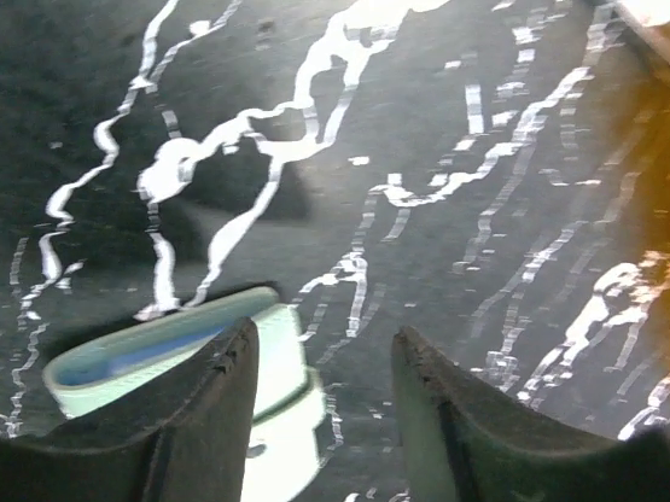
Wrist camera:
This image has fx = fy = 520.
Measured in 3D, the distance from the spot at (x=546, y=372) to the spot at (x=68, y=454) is 26.2 cm.
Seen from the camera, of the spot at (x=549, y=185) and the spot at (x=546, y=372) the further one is the spot at (x=546, y=372).
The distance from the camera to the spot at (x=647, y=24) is 16.1 cm.
